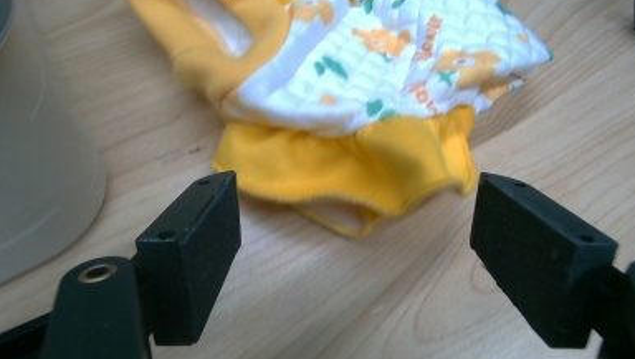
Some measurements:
* **depth to the surface at (346, 320):** 12.4 cm
* **3D dist the surface at (265, 321) to the surface at (275, 242):** 2.8 cm
* **point-to-point distance the surface at (615, 156)–the surface at (278, 239):** 16.9 cm
* **farther from lens, the surface at (415, 0) or the surface at (278, 239):** the surface at (415, 0)
